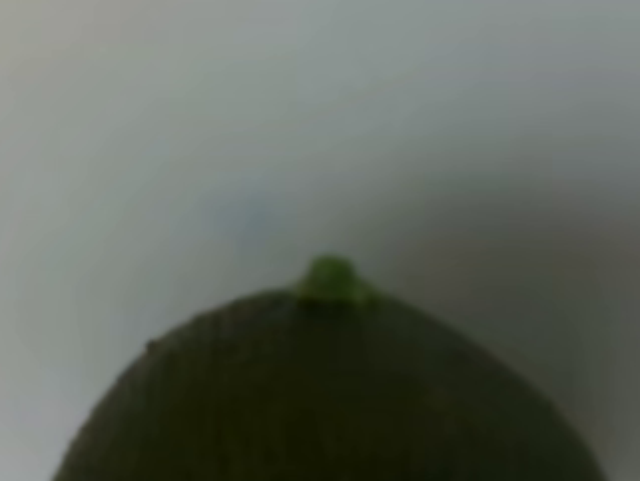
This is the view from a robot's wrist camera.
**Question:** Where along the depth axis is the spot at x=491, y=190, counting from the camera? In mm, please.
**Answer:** 143

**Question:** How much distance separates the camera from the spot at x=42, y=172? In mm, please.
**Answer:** 150

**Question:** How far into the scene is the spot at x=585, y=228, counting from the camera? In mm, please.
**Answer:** 143

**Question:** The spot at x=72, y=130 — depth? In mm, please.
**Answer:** 148

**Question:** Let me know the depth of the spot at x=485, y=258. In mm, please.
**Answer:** 145

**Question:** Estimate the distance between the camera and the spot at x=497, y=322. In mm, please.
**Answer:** 147

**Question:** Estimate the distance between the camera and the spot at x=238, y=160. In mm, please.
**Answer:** 146

